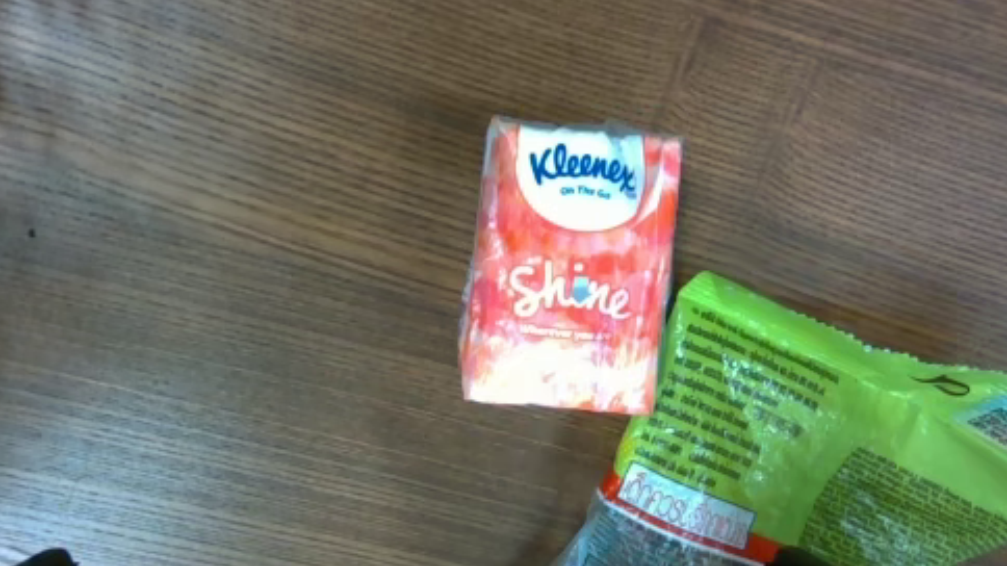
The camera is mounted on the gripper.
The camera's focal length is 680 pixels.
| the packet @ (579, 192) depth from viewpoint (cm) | 17.0 |
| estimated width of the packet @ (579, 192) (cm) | 5.1 |
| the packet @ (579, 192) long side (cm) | 7.3 |
